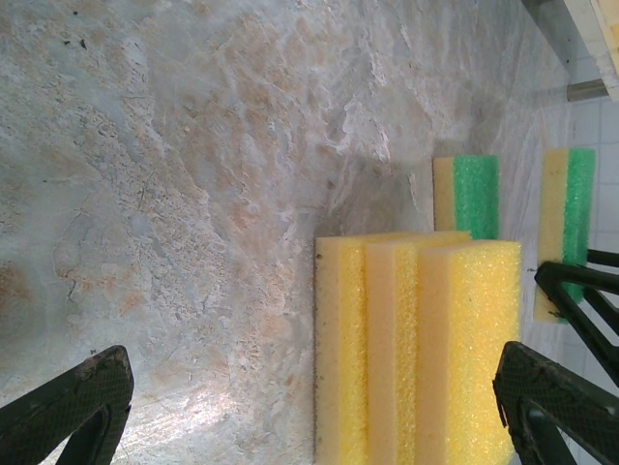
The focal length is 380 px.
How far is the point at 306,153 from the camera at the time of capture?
0.173m

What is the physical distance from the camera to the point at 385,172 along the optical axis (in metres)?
0.219

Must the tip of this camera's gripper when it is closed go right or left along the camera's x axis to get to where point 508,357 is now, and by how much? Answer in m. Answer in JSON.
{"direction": "right", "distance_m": 0.047}

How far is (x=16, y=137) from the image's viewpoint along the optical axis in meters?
0.098

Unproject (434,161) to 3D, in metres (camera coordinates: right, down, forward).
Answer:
(0.086, -0.050, 0.258)

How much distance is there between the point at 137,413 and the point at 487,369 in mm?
141

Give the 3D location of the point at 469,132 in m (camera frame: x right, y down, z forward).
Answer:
(0.129, -0.081, 0.301)

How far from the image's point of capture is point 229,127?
0.472 feet

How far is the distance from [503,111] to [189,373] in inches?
14.01

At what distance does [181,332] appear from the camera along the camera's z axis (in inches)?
5.26

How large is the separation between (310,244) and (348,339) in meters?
0.046

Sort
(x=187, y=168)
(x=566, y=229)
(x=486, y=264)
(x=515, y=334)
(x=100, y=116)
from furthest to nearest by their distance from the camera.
(x=566, y=229) > (x=515, y=334) > (x=486, y=264) > (x=187, y=168) > (x=100, y=116)

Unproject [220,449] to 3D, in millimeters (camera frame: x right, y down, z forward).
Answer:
(-35, 84, 147)

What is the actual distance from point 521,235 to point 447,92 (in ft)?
0.719

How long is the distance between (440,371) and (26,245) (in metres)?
0.148

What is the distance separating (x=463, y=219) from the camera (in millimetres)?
255

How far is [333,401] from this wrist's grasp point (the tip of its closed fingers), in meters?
0.090

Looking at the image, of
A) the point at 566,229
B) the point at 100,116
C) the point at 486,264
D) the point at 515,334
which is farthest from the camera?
the point at 566,229

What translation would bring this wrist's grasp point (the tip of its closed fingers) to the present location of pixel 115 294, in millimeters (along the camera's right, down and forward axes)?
(-61, -14, 22)

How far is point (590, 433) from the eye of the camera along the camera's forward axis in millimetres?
65

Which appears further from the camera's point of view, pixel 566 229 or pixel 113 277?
pixel 566 229

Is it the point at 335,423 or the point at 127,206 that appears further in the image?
the point at 335,423

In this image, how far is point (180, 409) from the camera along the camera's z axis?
13.4cm

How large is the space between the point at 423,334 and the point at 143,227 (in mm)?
115

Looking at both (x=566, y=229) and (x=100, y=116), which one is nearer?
(x=100, y=116)

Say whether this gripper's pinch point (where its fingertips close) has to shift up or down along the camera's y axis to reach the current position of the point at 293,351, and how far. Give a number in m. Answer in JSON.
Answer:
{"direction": "down", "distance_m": 0.020}

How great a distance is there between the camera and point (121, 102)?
0.116 meters
